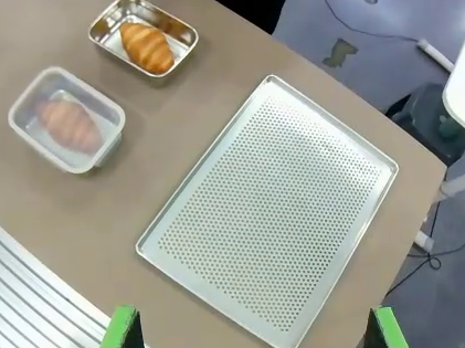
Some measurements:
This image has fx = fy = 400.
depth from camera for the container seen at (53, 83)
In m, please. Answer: 0.625 metres
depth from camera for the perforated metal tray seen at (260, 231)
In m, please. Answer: 0.664 metres
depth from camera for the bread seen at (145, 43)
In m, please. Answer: 0.658 metres
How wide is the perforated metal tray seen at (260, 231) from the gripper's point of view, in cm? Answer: 30.6 centimetres
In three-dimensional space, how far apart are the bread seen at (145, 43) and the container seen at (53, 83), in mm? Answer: 179 millimetres
